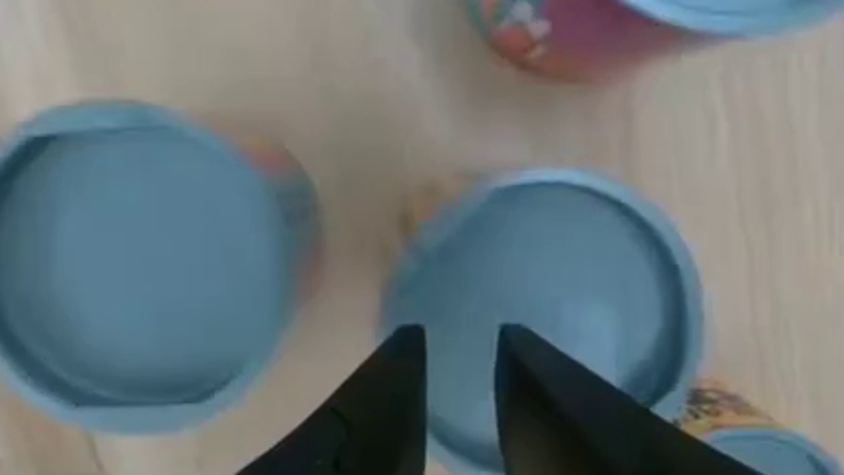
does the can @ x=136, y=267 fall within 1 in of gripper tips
no
